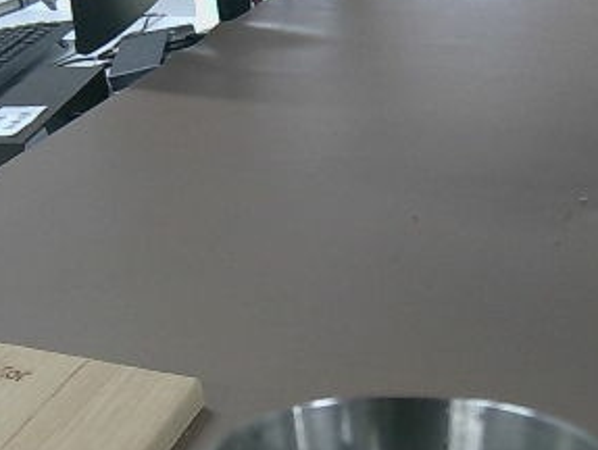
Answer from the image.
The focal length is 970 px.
Input: Tell me whether the surface at (53, 71) is closer to the camera than the surface at (480, 265).
Output: no
Input: the surface at (484, 307) vs the surface at (186, 67), which is further away
Output: the surface at (186, 67)
Input: How far are the surface at (480, 265) and the surface at (476, 28) from each other? Answer in cm.
Output: 51.9 centimetres
Input: What's the depth to the surface at (476, 28)? Answer in cm.
Output: 103.9 centimetres
Input: The surface at (96, 238) and the surface at (136, 340): which one is nearer to the camera?
Output: the surface at (136, 340)
Input: What is the direct line distance between the surface at (96, 238) and the surface at (136, 340)? Answer in cm.
Output: 13.6 centimetres
Input: If you stretched a string from the surface at (53, 71) straight to the surface at (186, 67), how long would it be? Answer in cm.
Output: 23.0 centimetres
